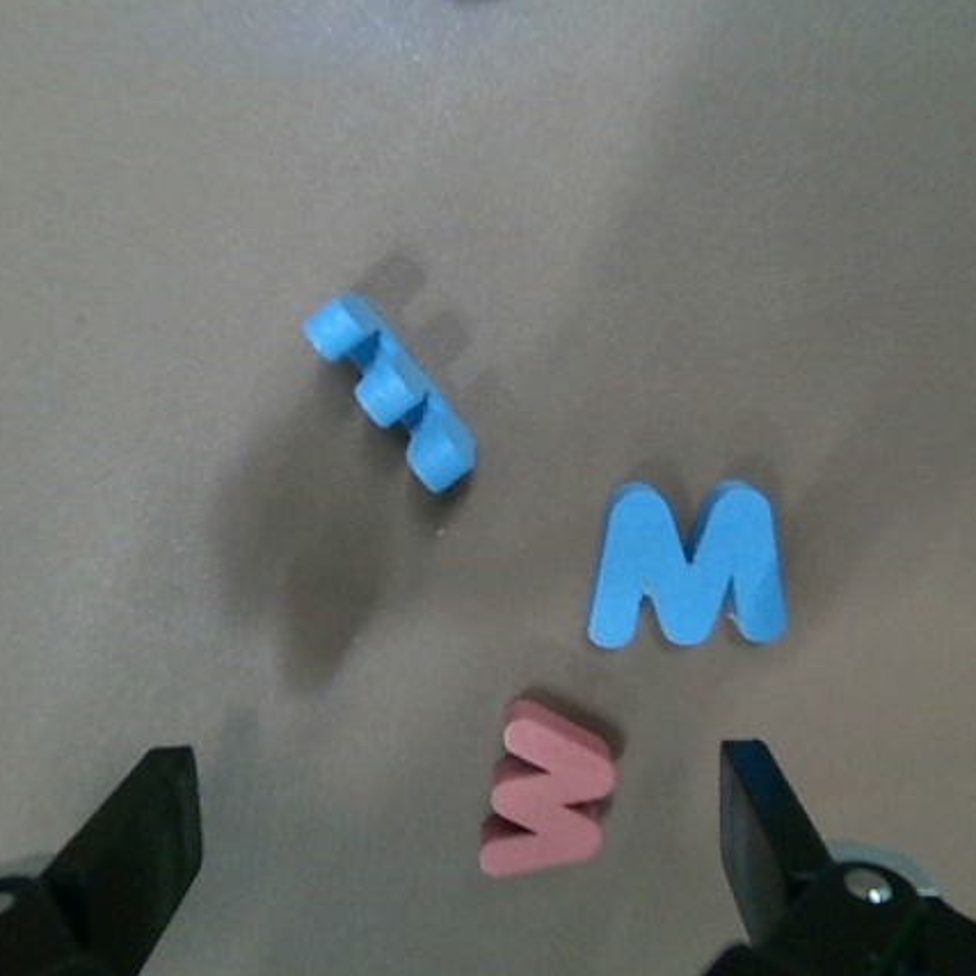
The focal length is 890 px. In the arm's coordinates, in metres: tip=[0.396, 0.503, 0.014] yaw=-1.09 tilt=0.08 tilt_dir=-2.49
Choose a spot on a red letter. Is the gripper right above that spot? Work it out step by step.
Red letter: at (549, 789)
Going straight down, the gripper lands at: (464, 709)
Error right in the picture ≈ 0.016 m
Error up in the picture ≈ -0.014 m
Picture right, in the arm's axes = (cos(yaw), sin(yaw)) = (cos(-1.09), sin(-1.09)) = (0.462, -0.887)
Picture up, in the arm's axes = (-sin(yaw), cos(yaw)) = (0.887, 0.462)
Move = error right × picture right + error up × picture up = 0.016 × (0.462, -0.887) + (-0.014) × (0.887, 0.462) = (-0.005, -0.021) m
Goal = tip + move = (0.396, 0.503) + (-0.005, -0.021) = (0.391, 0.482) m
Distance to move = √((-0.005)² + (-0.021)²) = 0.022 m
Lined up (within 0.02 m)? 0.022 ≥ 0.02, so no
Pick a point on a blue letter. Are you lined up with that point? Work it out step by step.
Blue letter: at (389, 392)
Going straight down, the gripper lands at: (464, 709)
Error right in the picture ≈ -0.009 m
Error up in the picture ≈ 0.069 m
Picture right, in the arm's axes = (cos(yaw), sin(yaw)) = (cos(-1.09), sin(-1.09)) = (0.462, -0.887)
Picture up, in the arm's axes = (-sin(yaw), cos(yaw)) = (0.887, 0.462)
Move = error right × picture right + error up × picture up = -0.009 × (0.462, -0.887) + 0.069 × (0.887, 0.462) = (0.057, 0.040) m
Goal = tip + move = (0.396, 0.503) + (0.057, 0.040) = (0.453, 0.543) m
Distance to move = √(0.057² + 0.040²) = 0.070 m
Lined up (within 0.02 m)? 0.070 ≥ 0.02, so no
